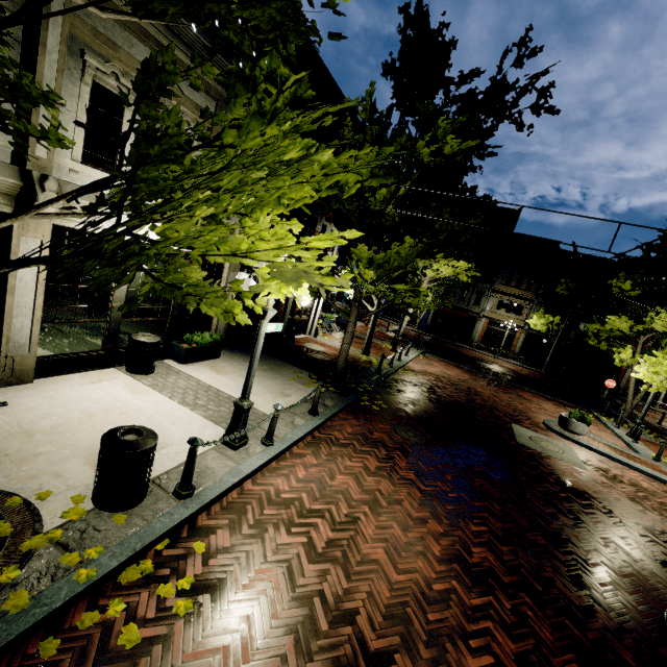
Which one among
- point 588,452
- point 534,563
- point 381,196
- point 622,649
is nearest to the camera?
point 622,649

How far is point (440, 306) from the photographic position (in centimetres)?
3566

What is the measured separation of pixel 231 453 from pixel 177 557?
2.02 meters

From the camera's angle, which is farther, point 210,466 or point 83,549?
point 210,466

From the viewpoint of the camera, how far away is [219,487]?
4988mm

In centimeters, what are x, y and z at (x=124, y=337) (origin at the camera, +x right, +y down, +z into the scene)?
(-492, 9, 786)

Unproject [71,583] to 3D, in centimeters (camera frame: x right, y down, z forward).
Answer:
(-252, 240, 321)

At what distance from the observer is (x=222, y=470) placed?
538 cm

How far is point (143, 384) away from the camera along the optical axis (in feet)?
24.3

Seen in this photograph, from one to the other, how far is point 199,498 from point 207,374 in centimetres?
464

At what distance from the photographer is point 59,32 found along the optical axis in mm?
5070

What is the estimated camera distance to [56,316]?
6.42 metres

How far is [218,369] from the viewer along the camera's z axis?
945 cm

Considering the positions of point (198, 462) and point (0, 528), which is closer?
point (0, 528)

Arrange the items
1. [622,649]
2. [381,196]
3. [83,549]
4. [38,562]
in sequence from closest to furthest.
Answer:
[38,562] → [83,549] → [622,649] → [381,196]

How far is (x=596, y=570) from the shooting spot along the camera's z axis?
5.79 m

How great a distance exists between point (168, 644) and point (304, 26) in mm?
6776

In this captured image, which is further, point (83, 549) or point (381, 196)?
point (381, 196)

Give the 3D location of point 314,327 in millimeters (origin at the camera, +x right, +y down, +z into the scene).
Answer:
(-998, -297, 17266)

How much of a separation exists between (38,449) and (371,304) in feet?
122

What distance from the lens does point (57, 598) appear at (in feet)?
10.0

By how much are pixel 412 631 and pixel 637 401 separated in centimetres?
2048

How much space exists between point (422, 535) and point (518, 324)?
3431 centimetres
